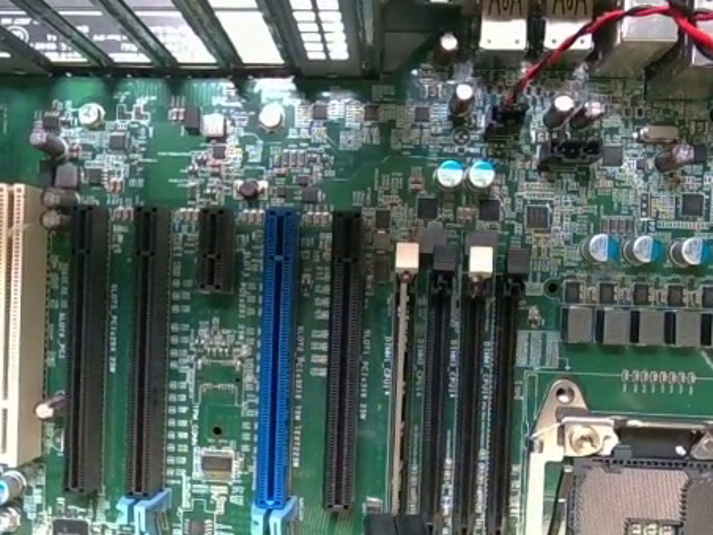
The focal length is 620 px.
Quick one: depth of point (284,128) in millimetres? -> 198 millimeters
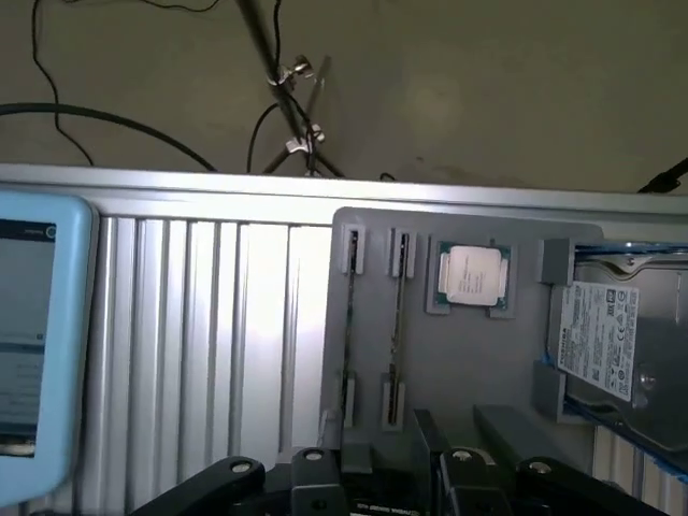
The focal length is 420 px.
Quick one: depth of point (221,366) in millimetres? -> 329 millimeters
